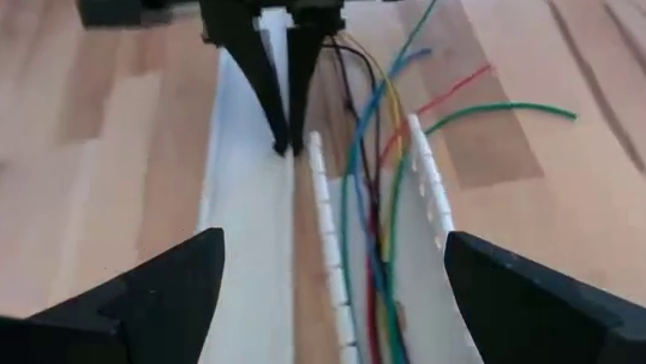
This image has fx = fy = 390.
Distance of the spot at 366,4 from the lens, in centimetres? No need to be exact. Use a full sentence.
As far as I can tell, the spot at 366,4 is 30 cm from the camera.
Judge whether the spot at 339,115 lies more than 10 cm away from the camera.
yes
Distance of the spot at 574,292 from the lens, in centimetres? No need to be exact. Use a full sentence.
Seen from the camera, the spot at 574,292 lies at a depth of 7 cm.
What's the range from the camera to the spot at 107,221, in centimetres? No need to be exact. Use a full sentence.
From the viewpoint of this photo, the spot at 107,221 is 23 cm away.
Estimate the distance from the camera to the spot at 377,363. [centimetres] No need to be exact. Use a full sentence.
The spot at 377,363 is at a depth of 18 cm.
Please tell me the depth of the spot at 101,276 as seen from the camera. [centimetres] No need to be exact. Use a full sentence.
The photo places the spot at 101,276 at a depth of 21 cm.
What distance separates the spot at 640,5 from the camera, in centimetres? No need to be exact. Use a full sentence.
The camera is separated from the spot at 640,5 by 27 cm.
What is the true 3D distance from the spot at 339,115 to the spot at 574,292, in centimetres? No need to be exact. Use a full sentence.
The estimated distance from the spot at 574,292 to the spot at 339,115 is 19 cm.
